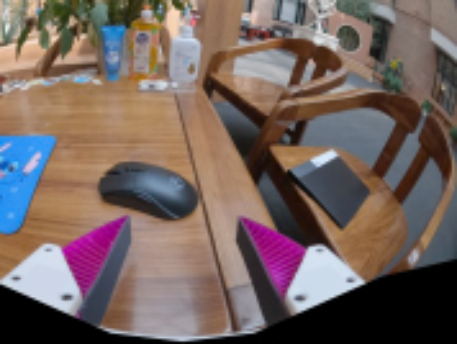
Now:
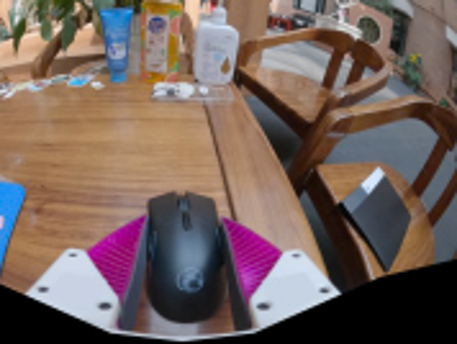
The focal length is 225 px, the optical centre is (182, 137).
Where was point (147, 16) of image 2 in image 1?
[135, 32]
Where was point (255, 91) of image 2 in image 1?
[225, 95]
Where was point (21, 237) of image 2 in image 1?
[55, 161]
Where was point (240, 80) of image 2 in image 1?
[211, 86]
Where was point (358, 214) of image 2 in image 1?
[306, 180]
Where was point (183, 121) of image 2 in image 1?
[160, 103]
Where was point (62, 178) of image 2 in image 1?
[82, 131]
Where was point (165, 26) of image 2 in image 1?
[148, 40]
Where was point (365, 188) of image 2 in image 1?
[315, 163]
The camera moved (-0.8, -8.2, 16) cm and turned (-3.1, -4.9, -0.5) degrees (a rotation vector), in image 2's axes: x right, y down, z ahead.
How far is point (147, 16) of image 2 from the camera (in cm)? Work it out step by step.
Same point in image 1: (135, 32)
Lens distortion: too large to triangulate
Depth by eye ≈ 38.2 cm
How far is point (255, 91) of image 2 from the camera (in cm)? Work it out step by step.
Same point in image 1: (225, 95)
Lens distortion: small
With the camera's turn undone = (225, 95) rotated by (3.1, 4.9, 0.5) degrees = (246, 82)
Shift in x = 246 - 255 = -9 px, too small to triangulate
Depth by eye ≈ 98.3 cm
